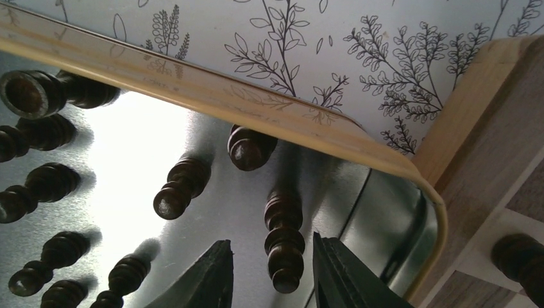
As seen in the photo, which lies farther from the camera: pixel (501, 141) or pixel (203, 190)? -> pixel (203, 190)
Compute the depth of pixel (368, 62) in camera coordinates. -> 4.2 in
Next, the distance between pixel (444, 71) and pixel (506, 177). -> 1.8 in
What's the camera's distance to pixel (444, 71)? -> 4.2 in
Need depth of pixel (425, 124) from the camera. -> 4.5 in
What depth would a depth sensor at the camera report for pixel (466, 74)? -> 4.2 in
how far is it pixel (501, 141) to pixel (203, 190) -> 4.4 in
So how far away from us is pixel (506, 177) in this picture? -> 3.7 in
